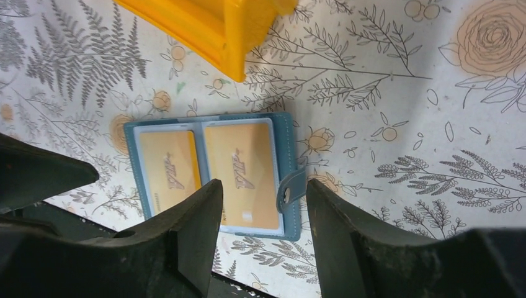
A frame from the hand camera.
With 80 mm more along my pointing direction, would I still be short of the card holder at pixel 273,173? No
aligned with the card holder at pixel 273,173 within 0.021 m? No
